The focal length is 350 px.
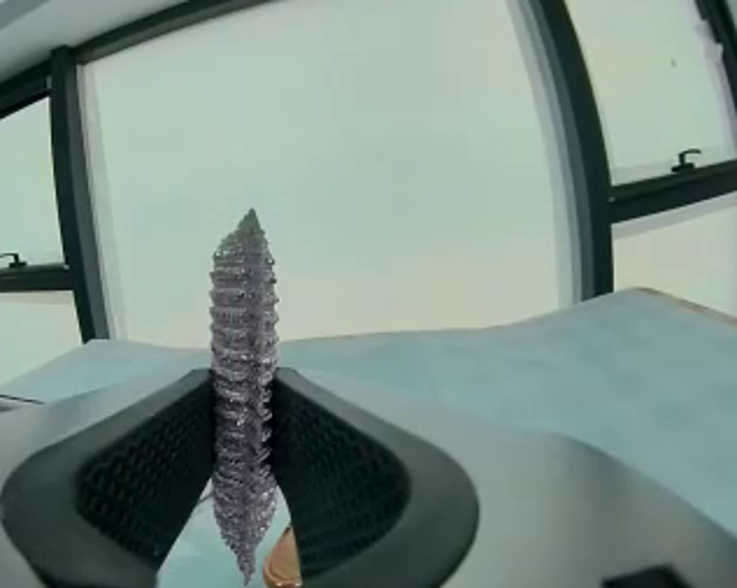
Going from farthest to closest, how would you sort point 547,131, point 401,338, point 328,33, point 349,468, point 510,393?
point 547,131 → point 328,33 → point 401,338 → point 510,393 → point 349,468

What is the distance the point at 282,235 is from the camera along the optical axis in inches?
41.96

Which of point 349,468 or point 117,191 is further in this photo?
point 117,191

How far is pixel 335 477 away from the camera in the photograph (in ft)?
0.279

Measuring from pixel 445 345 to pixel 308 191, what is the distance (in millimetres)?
607

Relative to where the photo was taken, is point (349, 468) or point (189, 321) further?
point (189, 321)

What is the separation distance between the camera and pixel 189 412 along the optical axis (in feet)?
0.290

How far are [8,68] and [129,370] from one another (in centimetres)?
137.8

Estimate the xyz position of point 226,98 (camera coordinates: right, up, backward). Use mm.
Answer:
(-428, 622, -943)

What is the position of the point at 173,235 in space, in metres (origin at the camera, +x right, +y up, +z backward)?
(-0.649, 0.177, -1.052)

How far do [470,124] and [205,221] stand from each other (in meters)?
0.890

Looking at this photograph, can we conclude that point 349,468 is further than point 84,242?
No

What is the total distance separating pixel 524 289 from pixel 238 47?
119.4 centimetres

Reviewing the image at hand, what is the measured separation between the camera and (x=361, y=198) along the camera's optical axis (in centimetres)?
104.8

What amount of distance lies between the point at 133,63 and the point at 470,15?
3.902 feet

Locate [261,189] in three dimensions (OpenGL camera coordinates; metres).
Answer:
(-0.322, 0.320, -1.026)

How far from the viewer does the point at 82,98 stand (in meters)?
0.869

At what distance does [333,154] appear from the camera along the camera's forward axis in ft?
3.315

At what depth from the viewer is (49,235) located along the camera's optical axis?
3.339 feet

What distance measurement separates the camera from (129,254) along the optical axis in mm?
1064

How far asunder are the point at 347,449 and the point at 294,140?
3.478 feet

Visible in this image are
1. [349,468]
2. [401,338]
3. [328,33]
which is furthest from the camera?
[328,33]

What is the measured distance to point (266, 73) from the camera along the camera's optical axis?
36.67 inches
